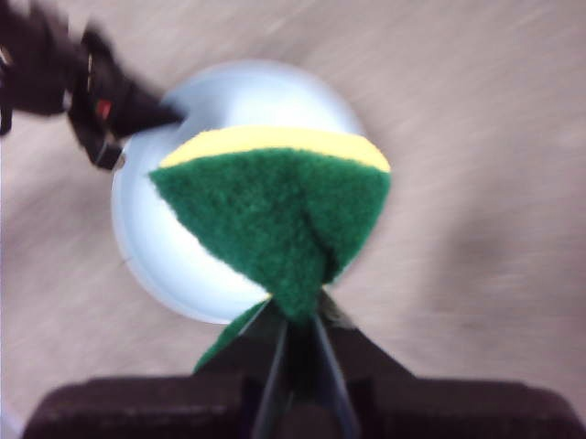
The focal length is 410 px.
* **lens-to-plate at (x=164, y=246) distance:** 36.7 cm
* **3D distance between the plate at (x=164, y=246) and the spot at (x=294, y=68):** 22.8 cm
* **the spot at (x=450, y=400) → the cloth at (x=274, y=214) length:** 5.7 cm
